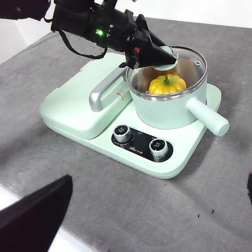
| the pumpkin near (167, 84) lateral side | right |
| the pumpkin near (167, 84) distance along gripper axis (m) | 0.38 |
